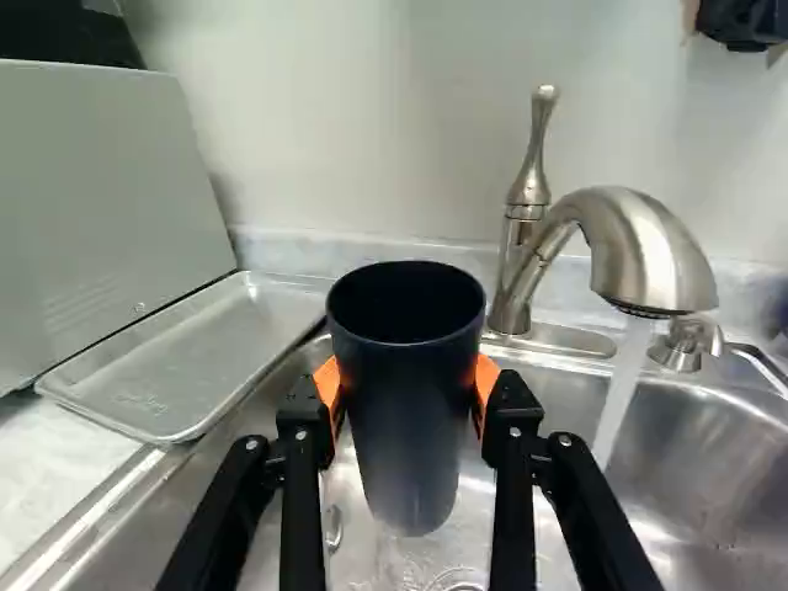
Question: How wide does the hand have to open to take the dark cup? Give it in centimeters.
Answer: roughly 6.0 cm

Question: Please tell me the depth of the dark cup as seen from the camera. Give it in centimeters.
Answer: roughly 19.0 cm

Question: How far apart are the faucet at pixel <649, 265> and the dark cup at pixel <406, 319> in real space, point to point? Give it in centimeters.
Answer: roughly 12.9 cm

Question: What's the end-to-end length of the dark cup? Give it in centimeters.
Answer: roughly 15.9 cm

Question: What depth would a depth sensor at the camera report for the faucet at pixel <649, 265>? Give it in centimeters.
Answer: roughly 13.7 cm

